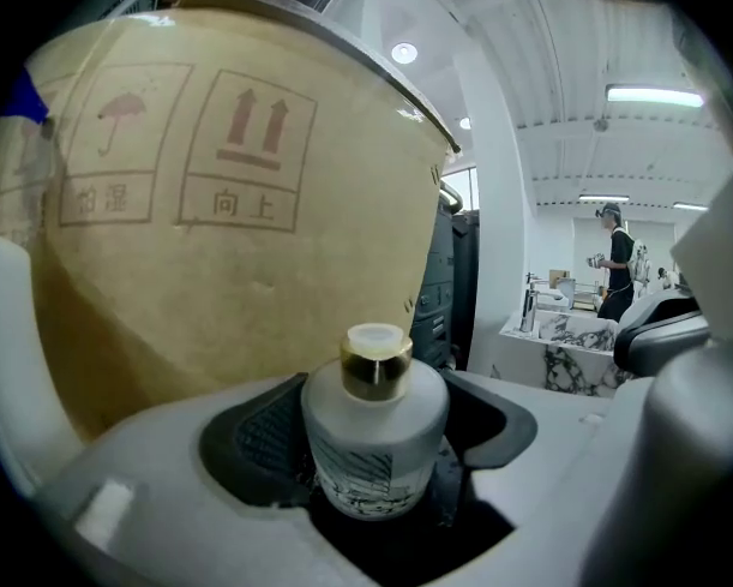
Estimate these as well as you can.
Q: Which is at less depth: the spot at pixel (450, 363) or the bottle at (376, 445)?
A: the bottle at (376, 445)
